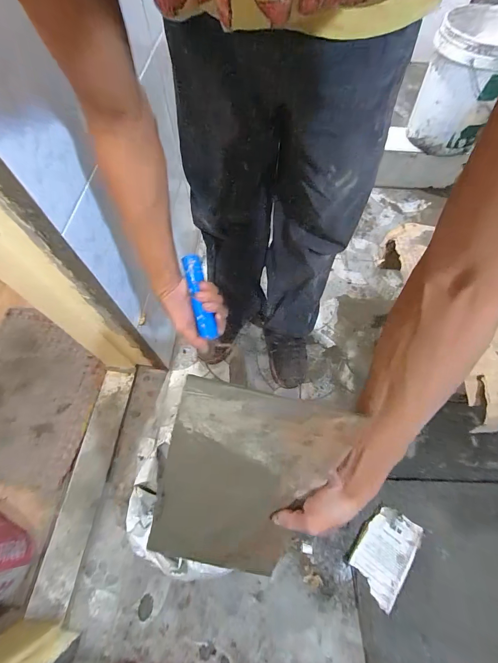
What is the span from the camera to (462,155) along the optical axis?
1.137 metres

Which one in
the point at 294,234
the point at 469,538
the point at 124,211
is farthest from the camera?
the point at 469,538

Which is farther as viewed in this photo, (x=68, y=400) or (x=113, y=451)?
(x=68, y=400)

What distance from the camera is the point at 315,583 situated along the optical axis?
694 millimetres

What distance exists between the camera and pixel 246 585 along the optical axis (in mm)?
693

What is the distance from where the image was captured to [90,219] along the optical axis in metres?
0.487

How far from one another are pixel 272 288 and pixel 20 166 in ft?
1.875

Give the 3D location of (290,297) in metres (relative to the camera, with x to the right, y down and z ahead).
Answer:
(0.111, -0.091, 0.796)

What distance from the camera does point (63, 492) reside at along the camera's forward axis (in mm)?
777

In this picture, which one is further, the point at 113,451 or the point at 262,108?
the point at 113,451

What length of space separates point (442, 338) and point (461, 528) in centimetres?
87.6

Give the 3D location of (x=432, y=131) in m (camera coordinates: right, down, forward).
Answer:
(0.651, -0.711, 1.069)

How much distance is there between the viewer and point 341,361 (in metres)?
0.944

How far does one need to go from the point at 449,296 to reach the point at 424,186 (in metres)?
1.257

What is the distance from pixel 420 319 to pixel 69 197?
0.480 meters

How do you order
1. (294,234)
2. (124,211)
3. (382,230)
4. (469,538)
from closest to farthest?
(124,211) → (294,234) → (469,538) → (382,230)

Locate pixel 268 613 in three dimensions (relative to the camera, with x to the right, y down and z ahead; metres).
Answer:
(0.043, 0.632, 0.674)

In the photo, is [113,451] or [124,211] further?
[113,451]

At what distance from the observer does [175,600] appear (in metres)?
0.672

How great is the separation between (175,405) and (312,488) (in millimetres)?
579

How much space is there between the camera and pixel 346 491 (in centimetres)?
35.1

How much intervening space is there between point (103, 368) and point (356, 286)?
2.913ft

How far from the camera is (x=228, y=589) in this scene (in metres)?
0.689
